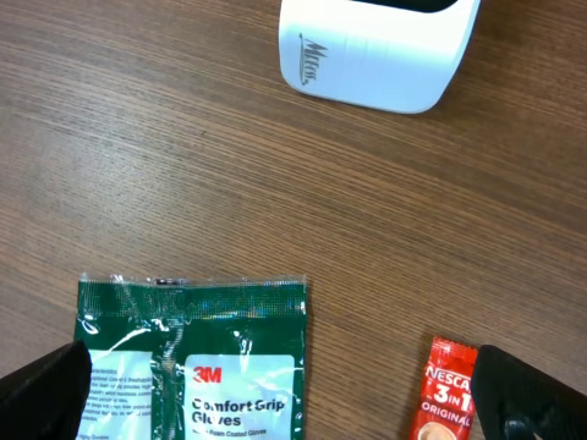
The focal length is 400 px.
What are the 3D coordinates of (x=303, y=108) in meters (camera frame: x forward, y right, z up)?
(0.243, 0.006, 0.068)

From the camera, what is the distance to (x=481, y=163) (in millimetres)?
232

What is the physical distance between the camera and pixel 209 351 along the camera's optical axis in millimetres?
216

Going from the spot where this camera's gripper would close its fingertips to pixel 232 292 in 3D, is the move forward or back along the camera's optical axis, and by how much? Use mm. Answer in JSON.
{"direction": "forward", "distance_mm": 133}

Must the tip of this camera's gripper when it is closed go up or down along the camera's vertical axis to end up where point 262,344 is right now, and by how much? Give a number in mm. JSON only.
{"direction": "down", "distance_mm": 34}

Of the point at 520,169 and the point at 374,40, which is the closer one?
the point at 374,40

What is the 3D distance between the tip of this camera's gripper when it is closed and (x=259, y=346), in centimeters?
12.8

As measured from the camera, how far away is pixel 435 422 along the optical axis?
0.207m

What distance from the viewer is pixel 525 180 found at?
0.229 meters

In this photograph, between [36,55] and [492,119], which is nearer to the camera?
[492,119]

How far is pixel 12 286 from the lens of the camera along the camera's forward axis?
0.794ft

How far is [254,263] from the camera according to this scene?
0.234m

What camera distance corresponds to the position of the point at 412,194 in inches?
9.14

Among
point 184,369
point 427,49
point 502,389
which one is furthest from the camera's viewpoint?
point 184,369

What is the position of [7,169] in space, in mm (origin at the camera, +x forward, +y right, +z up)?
(251, -187, 33)

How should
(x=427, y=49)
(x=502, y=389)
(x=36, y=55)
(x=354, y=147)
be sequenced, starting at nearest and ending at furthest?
(x=502, y=389)
(x=427, y=49)
(x=354, y=147)
(x=36, y=55)

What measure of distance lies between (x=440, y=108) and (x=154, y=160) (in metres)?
0.177

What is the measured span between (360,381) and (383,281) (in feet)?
0.188

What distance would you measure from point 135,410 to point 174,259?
8.5cm

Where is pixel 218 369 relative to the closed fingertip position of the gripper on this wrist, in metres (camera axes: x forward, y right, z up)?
(0.117, -0.037, -0.046)

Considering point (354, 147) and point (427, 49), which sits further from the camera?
point (354, 147)

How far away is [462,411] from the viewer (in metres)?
0.206

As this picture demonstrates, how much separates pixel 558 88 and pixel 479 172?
0.068 meters

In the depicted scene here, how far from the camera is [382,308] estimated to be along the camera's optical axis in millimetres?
226

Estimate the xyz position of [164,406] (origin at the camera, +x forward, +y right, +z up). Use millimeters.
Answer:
(213, -70, -102)

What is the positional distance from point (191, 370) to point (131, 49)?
0.205 metres

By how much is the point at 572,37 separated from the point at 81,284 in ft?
1.076
